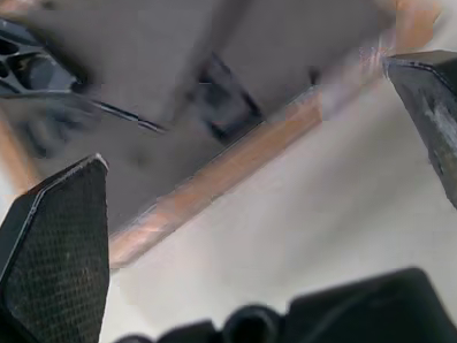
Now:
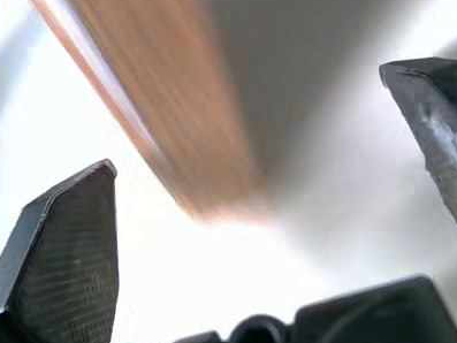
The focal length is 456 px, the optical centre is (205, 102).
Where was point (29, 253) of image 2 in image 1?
on the gripper
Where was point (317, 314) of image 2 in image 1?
on the gripper
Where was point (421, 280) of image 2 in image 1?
on the gripper
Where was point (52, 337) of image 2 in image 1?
on the gripper
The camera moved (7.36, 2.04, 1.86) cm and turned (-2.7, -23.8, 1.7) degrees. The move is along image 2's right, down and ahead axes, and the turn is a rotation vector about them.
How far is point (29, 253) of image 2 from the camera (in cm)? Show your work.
Match in image 1: it moves with the camera, so can't triangulate
Depth ~ 7.1 cm
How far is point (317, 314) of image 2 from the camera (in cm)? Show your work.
Match in image 1: it moves with the camera, so can't triangulate
Depth ~ 5.0 cm
